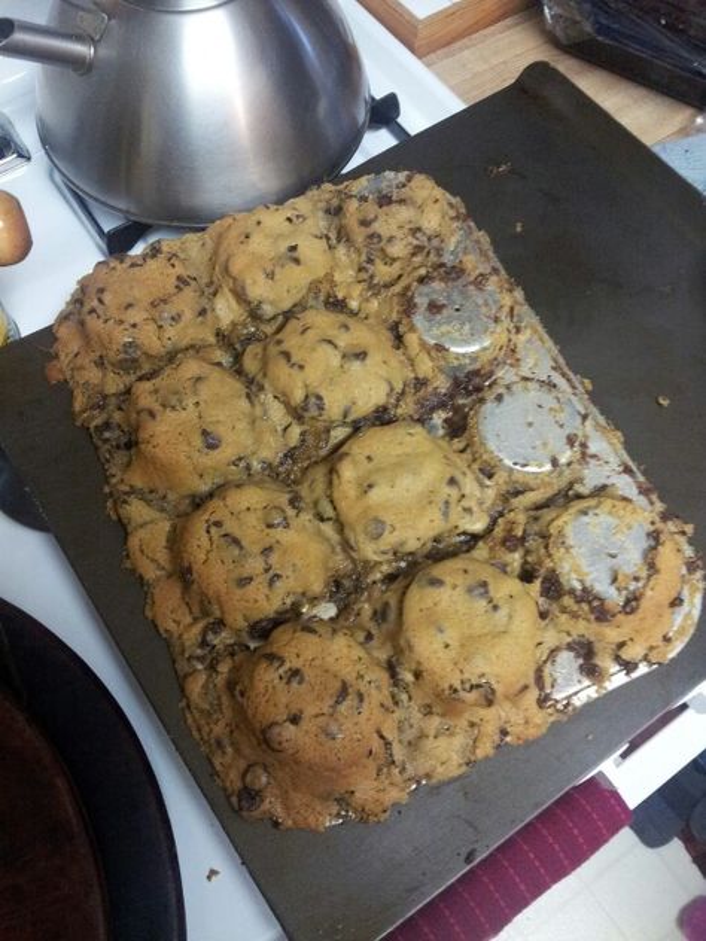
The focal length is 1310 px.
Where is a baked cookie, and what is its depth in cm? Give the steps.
Position in the image: (301, 728)
Edges: (197, 672), (405, 794)
Span in the image = sqrt((405 - 197)^2 + (794 - 672)^2) = 241 px
Physical span: about 11.5 cm
Distance = focal length * physical span / span in the image = 1310 * 11.5 / 241 = 62.5 cm
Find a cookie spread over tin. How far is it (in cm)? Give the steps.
Position in the image: (362, 495)
Edges: (192, 235), (523, 740)
Span in the image = sqrt((523 - 192)^2 + (740 - 235)^2) = 604 px
Physical span: about 31.0 cm
Distance = focal length * physical span / span in the image = 1310 * 31.0 / 604 = 67.2 cm
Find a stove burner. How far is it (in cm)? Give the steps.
Position in the image: (131, 230)
Edges: (87, 224), (399, 110)
Span in the image = sqrt((399 - 87)^2 + (224 - 110)^2) = 332 px
Physical span: about 21.2 cm
Distance = focal length * physical span / span in the image = 1310 * 21.2 / 332 = 83.7 cm
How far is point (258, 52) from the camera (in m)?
0.742
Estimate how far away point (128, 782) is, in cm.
65.6
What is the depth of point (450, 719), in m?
0.642
